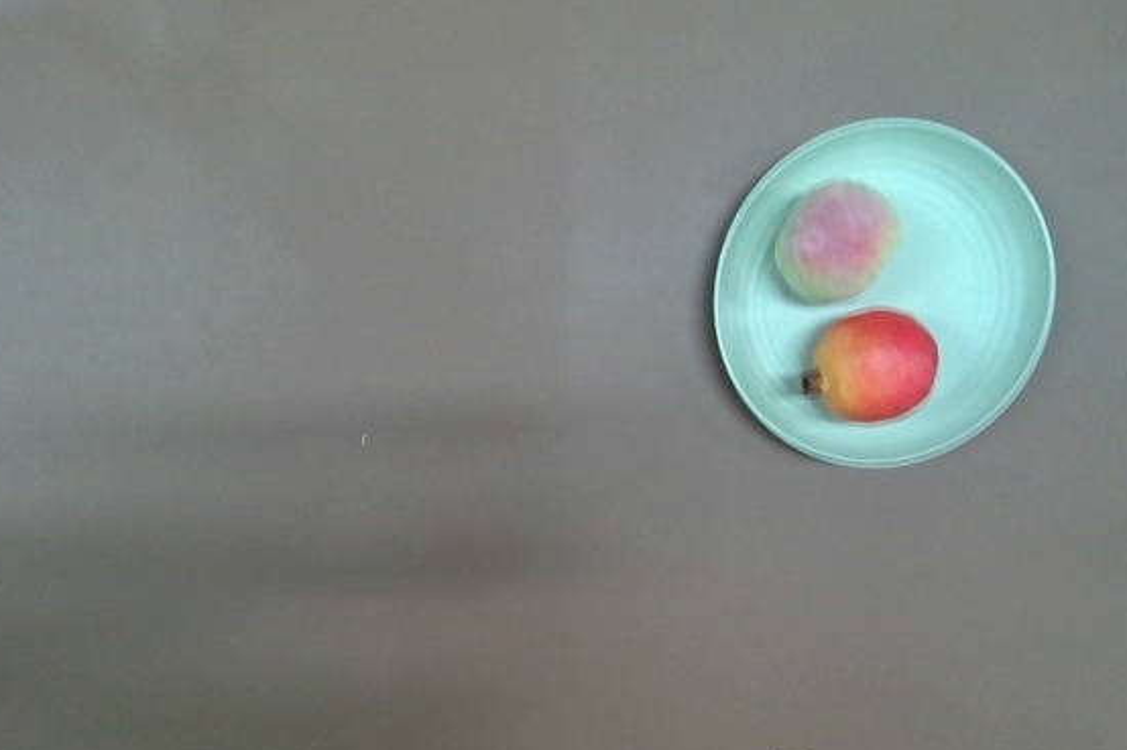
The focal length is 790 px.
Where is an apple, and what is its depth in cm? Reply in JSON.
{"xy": [875, 358], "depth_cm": 49.2}
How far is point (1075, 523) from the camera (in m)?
0.569
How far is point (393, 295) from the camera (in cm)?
56.0
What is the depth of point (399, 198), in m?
0.547
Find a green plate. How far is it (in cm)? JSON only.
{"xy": [969, 271], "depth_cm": 53.9}
